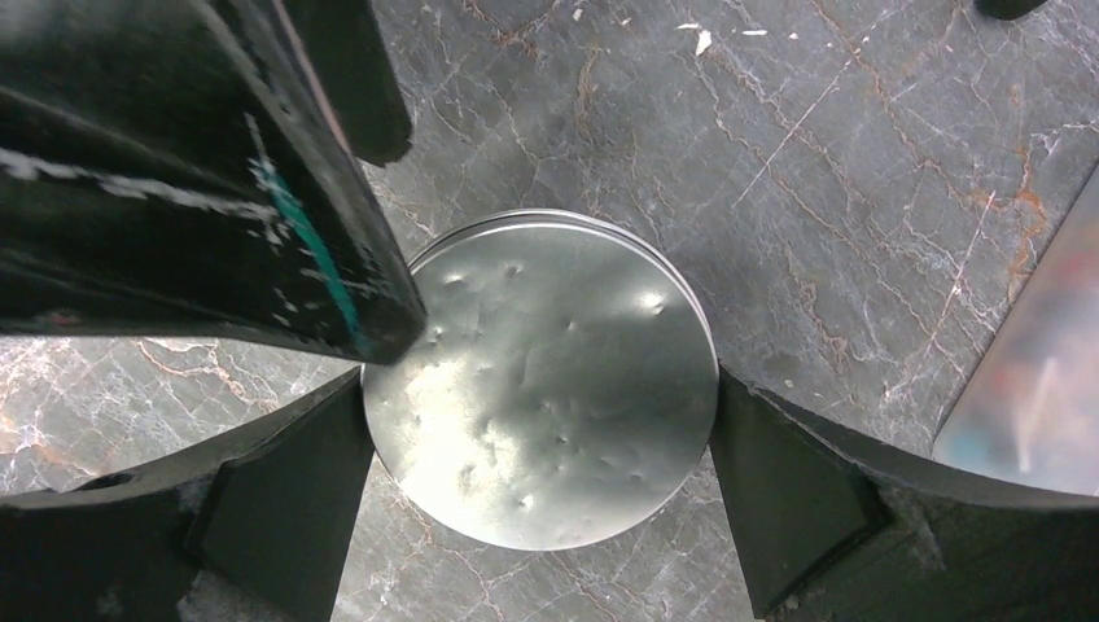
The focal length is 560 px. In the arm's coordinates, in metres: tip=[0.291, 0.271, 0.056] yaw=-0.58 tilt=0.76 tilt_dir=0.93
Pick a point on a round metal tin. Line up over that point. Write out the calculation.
Round metal tin: pixel (543, 407)
Spot straight below the gripper: (540, 375)
Error right in the picture ≈ -0.001 m
Error up in the picture ≈ -0.003 m
Picture right, in the arm's axes = (cos(yaw), sin(yaw)) = (cos(-0.58), sin(-0.58)) = (0.836, -0.548)
Picture up, in the arm's axes = (-sin(yaw), cos(yaw)) = (0.548, 0.836)
Move = error right * picture right + error up * picture up = -0.001 * (0.836, -0.548) + (-0.003) * (0.548, 0.836) = (-0.002, -0.002) m
Goal = tip + move = (0.291, 0.271) + (-0.002, -0.002) = (0.289, 0.269) m
Distance to move = sqrt((-0.002)^2 + (-0.002)^2) = 0.003 m
Lined up already (within 0.02 m)? 0.003 < 0.02, so yes
